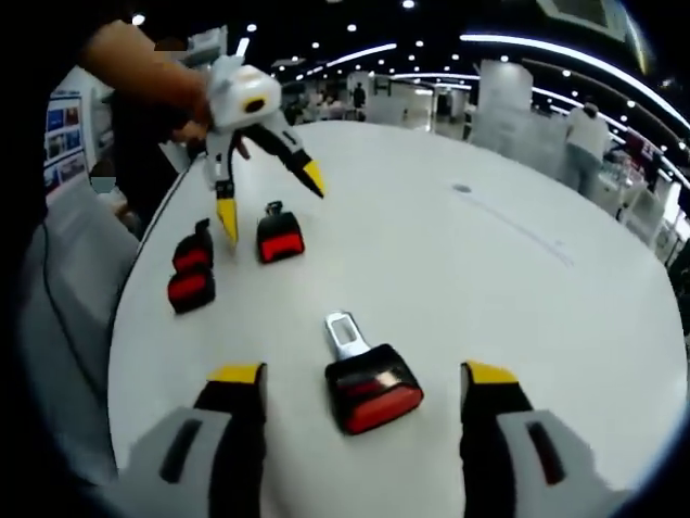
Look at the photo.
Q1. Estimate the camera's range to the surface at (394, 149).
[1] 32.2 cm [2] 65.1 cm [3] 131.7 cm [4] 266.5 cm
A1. 2

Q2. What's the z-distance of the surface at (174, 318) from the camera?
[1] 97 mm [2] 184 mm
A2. 2

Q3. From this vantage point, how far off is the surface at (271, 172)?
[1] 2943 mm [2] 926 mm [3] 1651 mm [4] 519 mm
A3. 4

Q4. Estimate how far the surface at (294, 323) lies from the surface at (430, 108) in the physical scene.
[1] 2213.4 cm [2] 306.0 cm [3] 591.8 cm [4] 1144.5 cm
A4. 3

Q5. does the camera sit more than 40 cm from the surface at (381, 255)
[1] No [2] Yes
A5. 1

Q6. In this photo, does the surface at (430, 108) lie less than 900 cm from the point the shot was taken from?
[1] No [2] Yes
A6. 2

